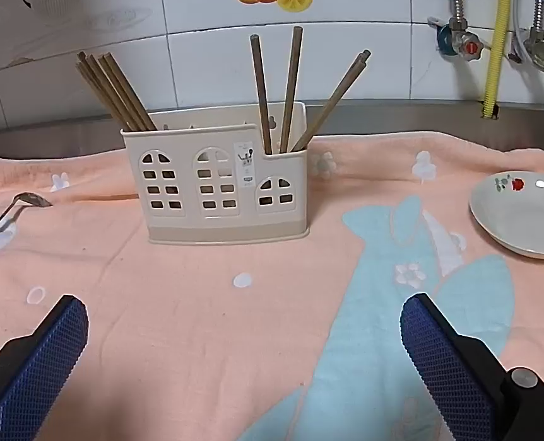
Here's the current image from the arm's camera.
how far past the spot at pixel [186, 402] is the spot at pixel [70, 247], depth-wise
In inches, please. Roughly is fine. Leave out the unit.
7

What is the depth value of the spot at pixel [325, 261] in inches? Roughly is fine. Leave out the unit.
16

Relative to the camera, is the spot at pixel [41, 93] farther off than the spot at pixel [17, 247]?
yep

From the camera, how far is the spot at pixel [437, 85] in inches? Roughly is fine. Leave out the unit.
19

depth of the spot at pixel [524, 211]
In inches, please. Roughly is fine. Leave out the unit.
17

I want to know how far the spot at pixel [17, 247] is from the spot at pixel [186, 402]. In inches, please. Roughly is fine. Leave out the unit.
13

